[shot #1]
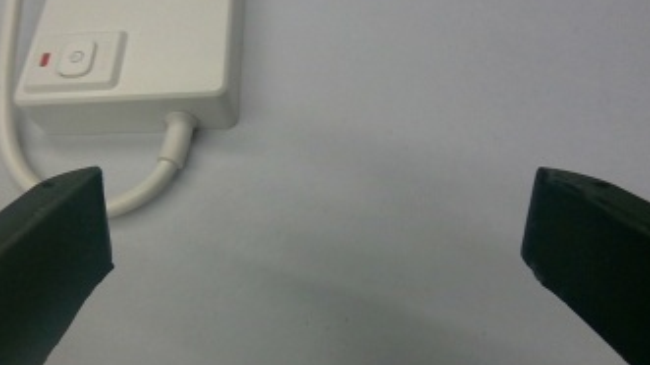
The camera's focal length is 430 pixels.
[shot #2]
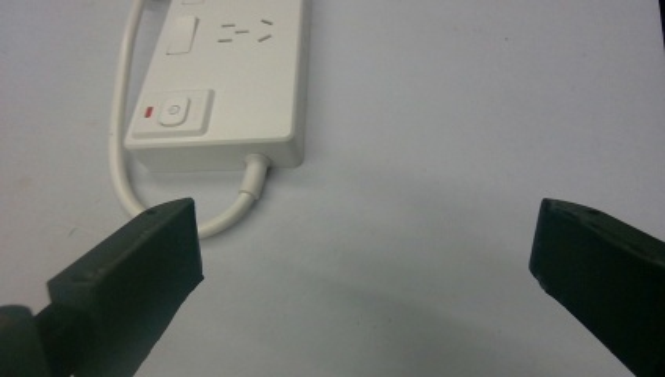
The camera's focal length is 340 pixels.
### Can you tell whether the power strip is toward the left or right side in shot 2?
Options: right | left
left

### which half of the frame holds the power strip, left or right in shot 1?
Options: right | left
left

